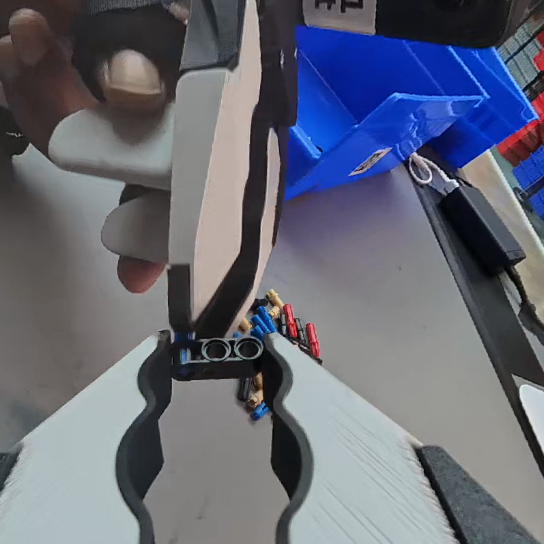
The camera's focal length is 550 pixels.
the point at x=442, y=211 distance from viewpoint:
0.663 m
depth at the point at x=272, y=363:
0.124 m
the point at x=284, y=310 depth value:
0.323 m
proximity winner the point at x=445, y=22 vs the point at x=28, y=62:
the point at x=28, y=62
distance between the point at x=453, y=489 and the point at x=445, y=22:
0.189 m
